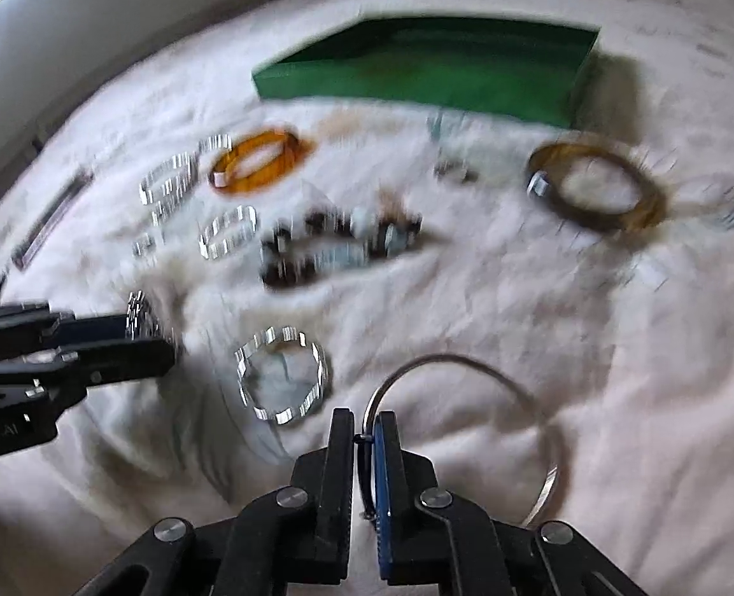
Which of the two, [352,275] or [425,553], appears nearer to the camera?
[425,553]

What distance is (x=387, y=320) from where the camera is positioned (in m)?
0.159

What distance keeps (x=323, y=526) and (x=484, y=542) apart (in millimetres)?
33

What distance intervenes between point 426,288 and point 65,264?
31.6 cm

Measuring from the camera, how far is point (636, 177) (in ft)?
0.581

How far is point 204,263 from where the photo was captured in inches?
8.39

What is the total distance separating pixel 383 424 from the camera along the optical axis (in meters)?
0.107

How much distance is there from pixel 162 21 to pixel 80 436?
180.2 centimetres

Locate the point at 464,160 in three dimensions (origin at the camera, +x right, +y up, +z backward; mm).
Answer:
(56, 80, -214)

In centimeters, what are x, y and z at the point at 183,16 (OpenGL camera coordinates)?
(-81.5, 128.0, -128.4)

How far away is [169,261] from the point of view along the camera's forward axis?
0.744 ft

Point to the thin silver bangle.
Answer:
(481, 387)

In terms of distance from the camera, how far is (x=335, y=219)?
0.659 feet

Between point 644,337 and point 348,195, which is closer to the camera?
point 644,337

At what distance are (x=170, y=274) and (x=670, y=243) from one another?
275 mm

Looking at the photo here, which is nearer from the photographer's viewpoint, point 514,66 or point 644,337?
point 644,337

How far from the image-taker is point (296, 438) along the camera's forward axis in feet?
0.462

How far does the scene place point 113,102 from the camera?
63.4 centimetres
